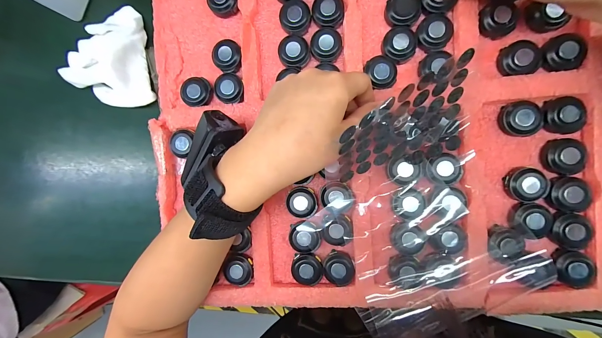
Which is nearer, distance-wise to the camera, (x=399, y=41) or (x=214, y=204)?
(x=214, y=204)

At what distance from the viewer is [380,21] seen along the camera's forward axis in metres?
0.237

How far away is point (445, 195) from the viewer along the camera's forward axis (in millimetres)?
221

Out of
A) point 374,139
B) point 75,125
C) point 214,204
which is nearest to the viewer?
point 214,204

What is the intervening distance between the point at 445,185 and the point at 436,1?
0.524 ft

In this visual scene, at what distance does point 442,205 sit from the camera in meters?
0.223

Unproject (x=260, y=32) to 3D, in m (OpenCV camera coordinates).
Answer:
(-0.040, -0.134, 0.251)

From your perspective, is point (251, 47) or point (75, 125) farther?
point (75, 125)

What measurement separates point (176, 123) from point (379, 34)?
0.213m

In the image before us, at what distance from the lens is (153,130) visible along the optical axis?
257mm

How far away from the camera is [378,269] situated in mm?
235

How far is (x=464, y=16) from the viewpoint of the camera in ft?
0.717

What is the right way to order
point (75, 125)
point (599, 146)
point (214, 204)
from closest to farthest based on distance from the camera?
point (214, 204), point (599, 146), point (75, 125)

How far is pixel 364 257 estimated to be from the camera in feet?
0.778

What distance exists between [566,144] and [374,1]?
8.06 inches

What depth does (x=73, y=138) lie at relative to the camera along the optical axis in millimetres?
303

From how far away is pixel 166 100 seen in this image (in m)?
0.263

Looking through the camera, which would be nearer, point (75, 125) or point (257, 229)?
point (257, 229)

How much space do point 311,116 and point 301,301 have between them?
0.596 feet

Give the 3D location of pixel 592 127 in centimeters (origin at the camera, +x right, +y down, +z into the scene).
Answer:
(23.8, -3.4, 20.8)

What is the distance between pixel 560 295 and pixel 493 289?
5.1 cm

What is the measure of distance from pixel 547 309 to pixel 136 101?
0.433 metres

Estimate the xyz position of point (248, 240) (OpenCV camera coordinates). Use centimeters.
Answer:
(-5.1, 7.0, 25.1)
